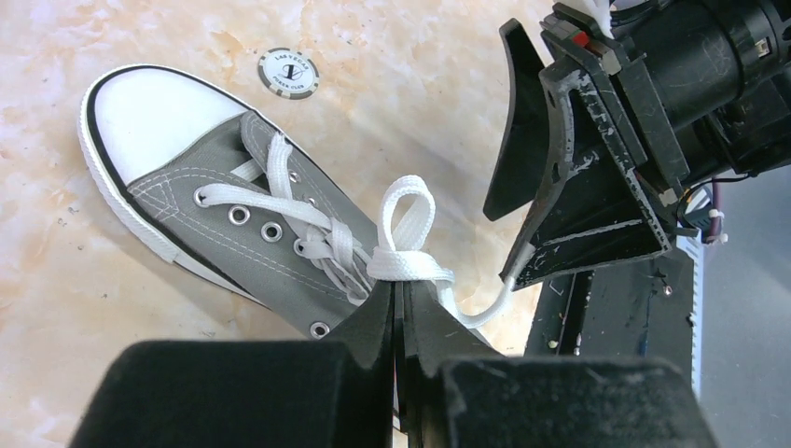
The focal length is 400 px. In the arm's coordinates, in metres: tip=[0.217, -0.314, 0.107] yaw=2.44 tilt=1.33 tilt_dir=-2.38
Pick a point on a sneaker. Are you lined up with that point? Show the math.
Sneaker: at (215, 189)
Where the gripper would land if it went straight down: (337, 323)
Gap right in the picture ≈ -0.071 m
Gap up in the picture ≈ 0.041 m
Picture right, in the arm's axes = (cos(yaw), sin(yaw)) = (cos(2.44), sin(2.44)) = (-0.764, 0.645)
Picture up, in the arm's axes = (-sin(yaw), cos(yaw)) = (-0.645, -0.764)
Move = gap right × picture right + gap up × picture up = -0.071 × (-0.764, 0.645) + 0.041 × (-0.645, -0.764) = (0.028, -0.077) m
Target = tip + move = (0.217, -0.314) + (0.028, -0.077) = (0.245, -0.391) m
Distance to move = √(0.028² + (-0.077)²) = 0.082 m
Lined up (within 0.02 m)? 0.082 ≥ 0.02, so no
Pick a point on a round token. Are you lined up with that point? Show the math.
Round token: at (286, 69)
Where the gripper would land if it went straight down: (337, 323)
Gap right in the picture ≈ -0.050 m
Gap up in the picture ≈ 0.162 m
Picture right, in the arm's axes = (cos(yaw), sin(yaw)) = (cos(2.44), sin(2.44)) = (-0.764, 0.645)
Picture up, in the arm's axes = (-sin(yaw), cos(yaw)) = (-0.645, -0.764)
Move = gap right × picture right + gap up × picture up = -0.050 × (-0.764, 0.645) + 0.162 × (-0.645, -0.764) = (-0.066, -0.156) m
Target = tip + move = (0.217, -0.314) + (-0.066, -0.156) = (0.151, -0.470) m
Distance to move = √((-0.066)² + (-0.156)²) = 0.169 m
Lined up (within 0.02 m)? 0.169 ≥ 0.02, so no
